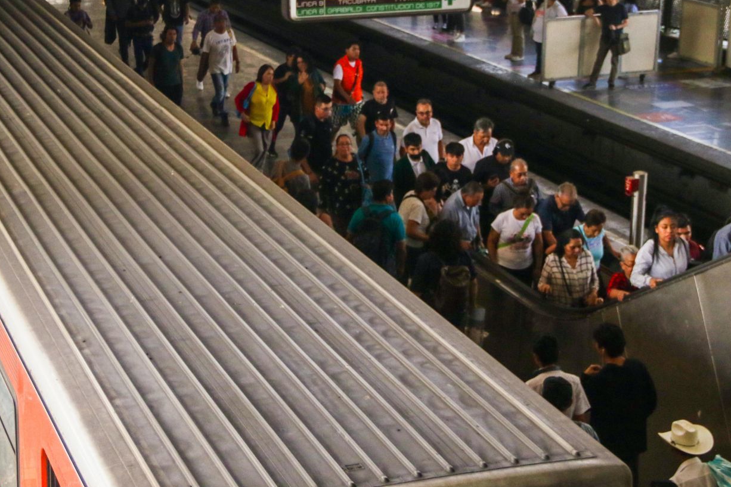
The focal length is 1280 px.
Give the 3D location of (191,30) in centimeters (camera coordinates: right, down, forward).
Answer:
(-316, -386, 2303)

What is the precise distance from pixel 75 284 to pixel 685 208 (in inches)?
477

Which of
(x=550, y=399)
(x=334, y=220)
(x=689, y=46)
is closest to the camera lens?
(x=550, y=399)

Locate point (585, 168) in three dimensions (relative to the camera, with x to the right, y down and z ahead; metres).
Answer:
(3.01, -1.02, 17.62)

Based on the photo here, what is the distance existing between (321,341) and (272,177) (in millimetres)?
6079

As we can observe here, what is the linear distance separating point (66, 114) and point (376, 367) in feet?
12.6

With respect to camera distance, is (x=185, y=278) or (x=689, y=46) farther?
(x=689, y=46)

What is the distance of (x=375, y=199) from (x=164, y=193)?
3.18 metres

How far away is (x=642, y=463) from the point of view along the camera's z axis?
8.79 meters

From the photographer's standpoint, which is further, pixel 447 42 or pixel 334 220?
pixel 447 42

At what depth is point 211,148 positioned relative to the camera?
712cm

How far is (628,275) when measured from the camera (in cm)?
974

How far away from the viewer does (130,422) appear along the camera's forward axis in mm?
4161

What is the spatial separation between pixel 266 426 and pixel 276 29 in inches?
889

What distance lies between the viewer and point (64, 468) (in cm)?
430

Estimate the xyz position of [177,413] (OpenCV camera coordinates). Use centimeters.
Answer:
(-63, 57, 424)

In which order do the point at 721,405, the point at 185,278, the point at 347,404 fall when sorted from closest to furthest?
the point at 347,404 < the point at 185,278 < the point at 721,405

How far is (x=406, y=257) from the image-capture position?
9587mm

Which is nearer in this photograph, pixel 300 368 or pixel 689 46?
pixel 300 368

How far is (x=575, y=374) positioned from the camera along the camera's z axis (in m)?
9.56

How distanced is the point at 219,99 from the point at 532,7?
8319 millimetres

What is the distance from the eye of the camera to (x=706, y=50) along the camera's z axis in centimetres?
2133

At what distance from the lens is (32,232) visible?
5.85 m
